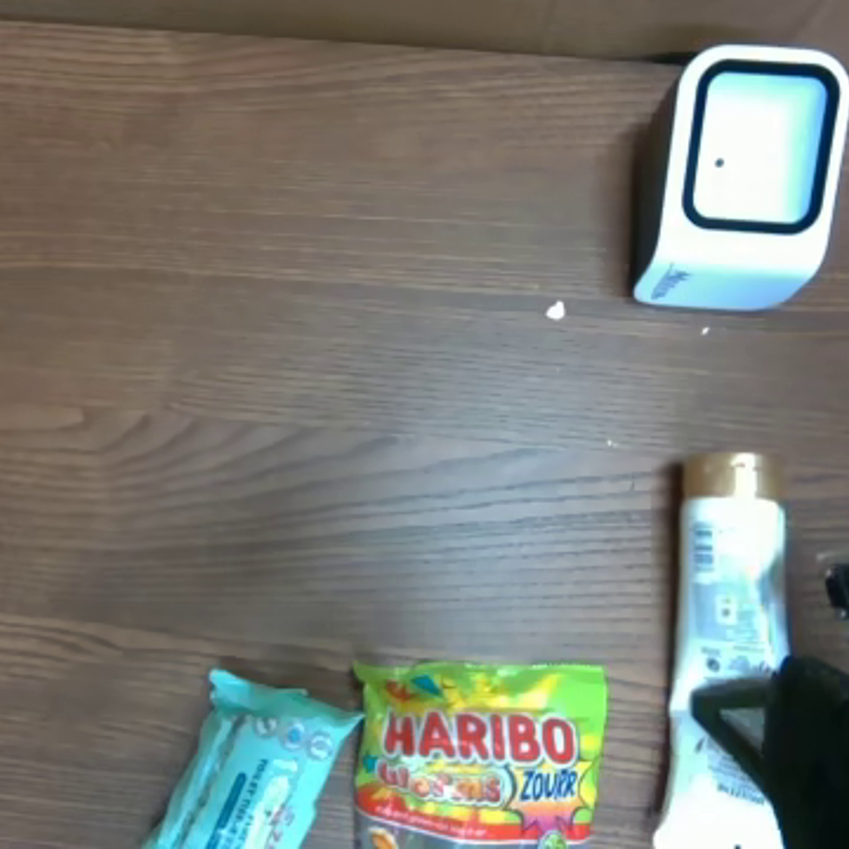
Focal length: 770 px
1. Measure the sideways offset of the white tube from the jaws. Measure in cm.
Right 20.1 centimeters.
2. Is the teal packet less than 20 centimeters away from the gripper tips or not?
No.
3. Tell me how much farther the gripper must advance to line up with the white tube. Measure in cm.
Around 24.2 centimeters.
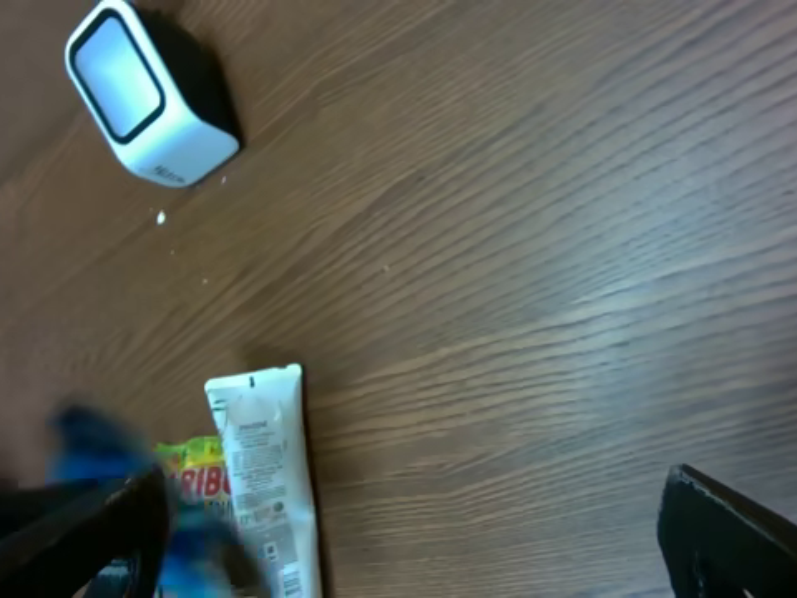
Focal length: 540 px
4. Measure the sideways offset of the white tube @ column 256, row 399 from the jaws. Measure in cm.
Left 12.0 centimeters.
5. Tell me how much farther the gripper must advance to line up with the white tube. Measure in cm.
Around 26.9 centimeters.
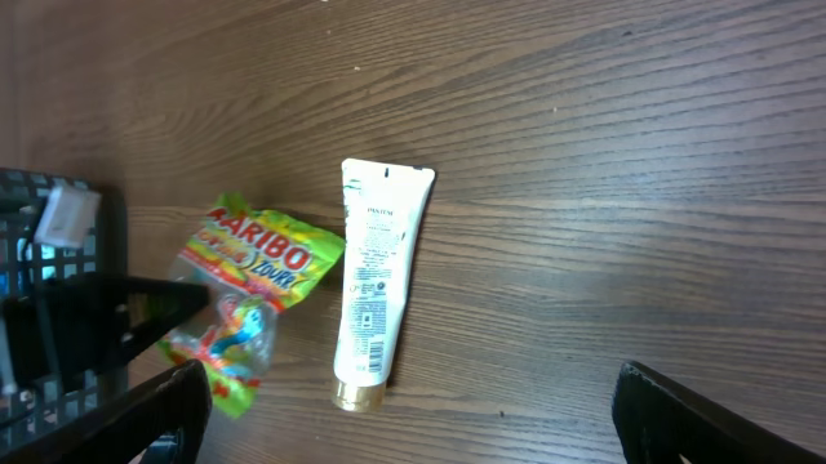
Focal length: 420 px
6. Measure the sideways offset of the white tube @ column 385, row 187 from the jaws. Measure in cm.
Left 2.2 centimeters.
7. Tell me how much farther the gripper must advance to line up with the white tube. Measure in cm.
Around 26.2 centimeters.
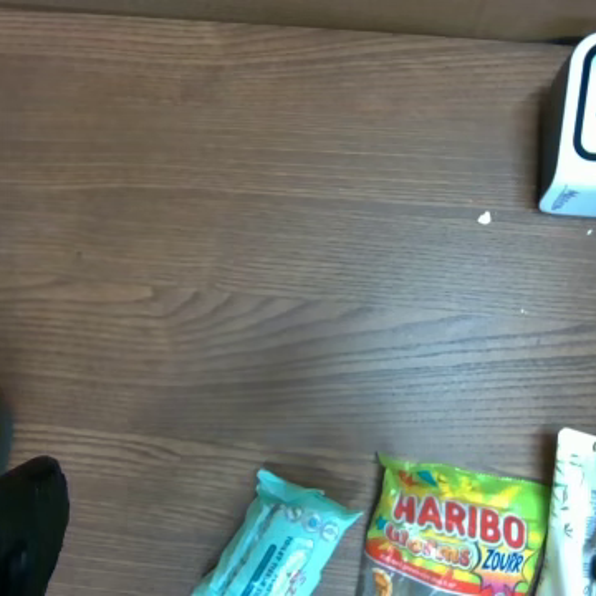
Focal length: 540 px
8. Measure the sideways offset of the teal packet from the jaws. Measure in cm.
Left 3.2 centimeters.
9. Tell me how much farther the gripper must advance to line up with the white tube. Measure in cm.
Around 23.8 centimeters.
